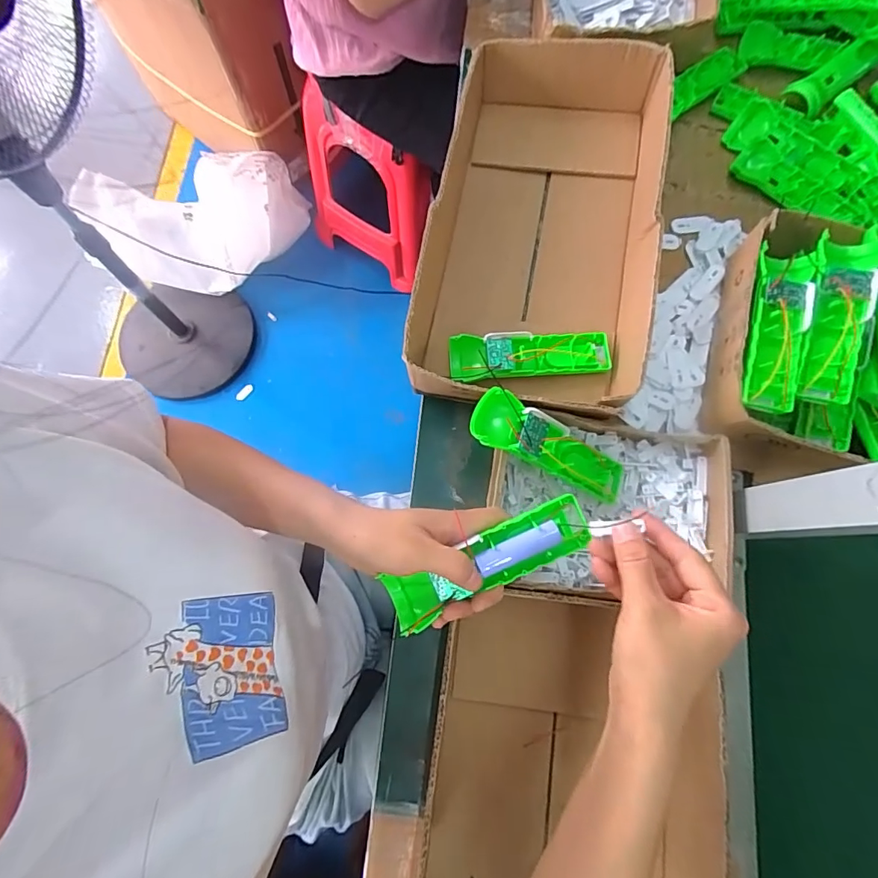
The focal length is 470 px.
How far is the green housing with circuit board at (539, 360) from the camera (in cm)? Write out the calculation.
Endpoints: (448, 359), (610, 353)
True size ≈ 17.1 cm
Size in pixels = √((610 - 448)² + (359 - 353)²) = 162 px
Distance from the camera = focal length · true size / size in pixels = 470 · 17.1 / 162 = 49.6 cm
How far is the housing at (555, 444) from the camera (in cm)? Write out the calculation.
Endpoints: (473, 408), (622, 478)
True size ≈ 15.1 cm
Size in pixels = √((622 - 473)² + (478 - 408)²) = 165 px
Distance from the camera = focal length · true size / size in pixels = 470 · 15.1 / 165 = 43.0 cm
